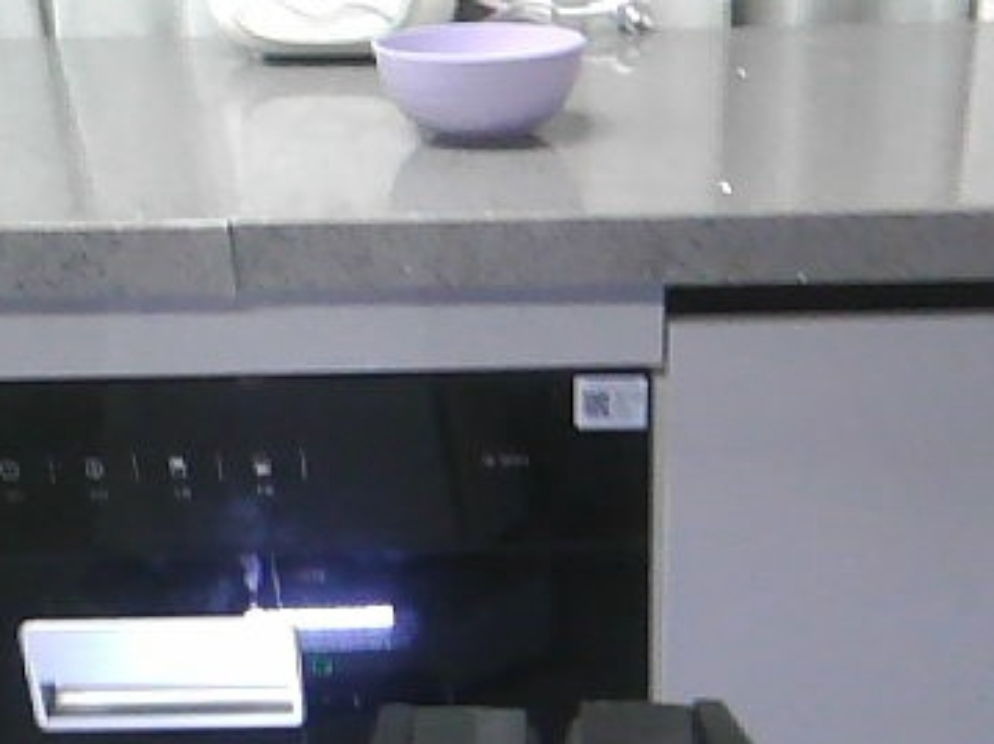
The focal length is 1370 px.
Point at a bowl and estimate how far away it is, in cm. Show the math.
Location: (474, 81)
Opposite edges: (383, 86), (576, 74)
Apparent size = sqrt((576 - 383)^2 + (86 - 74)^2) = 193 px
Physical size: about 12.0 cm
Depth = focal length * physical size / apparent size = 1370 * 12.0 / 193 = 85.2 cm
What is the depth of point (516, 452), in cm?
78.8
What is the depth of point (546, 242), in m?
0.721
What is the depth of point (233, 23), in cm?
112.3
